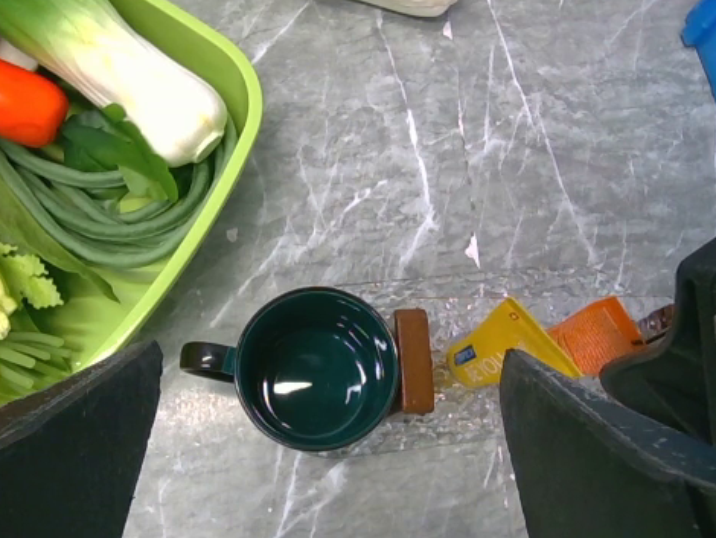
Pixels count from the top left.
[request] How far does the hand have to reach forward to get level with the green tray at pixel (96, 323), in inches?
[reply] 5.9 inches
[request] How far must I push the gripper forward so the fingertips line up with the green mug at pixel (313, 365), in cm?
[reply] 13.1 centimetres
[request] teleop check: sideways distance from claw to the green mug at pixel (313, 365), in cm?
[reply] left: 2.2 centimetres
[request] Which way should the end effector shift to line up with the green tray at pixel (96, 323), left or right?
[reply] left
